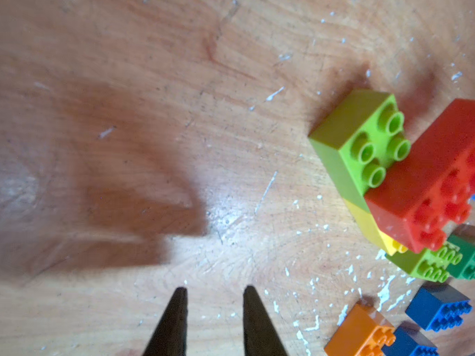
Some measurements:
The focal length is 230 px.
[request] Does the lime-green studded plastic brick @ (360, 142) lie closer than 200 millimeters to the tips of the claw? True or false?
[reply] true
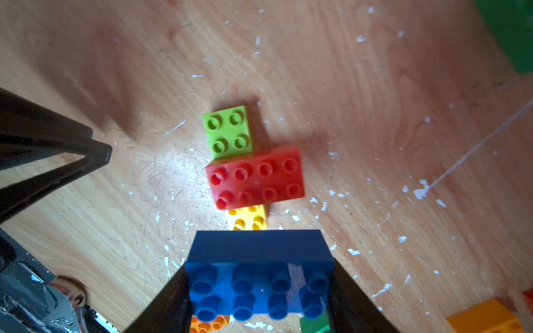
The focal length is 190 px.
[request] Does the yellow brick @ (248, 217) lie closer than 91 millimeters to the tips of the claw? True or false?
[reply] true
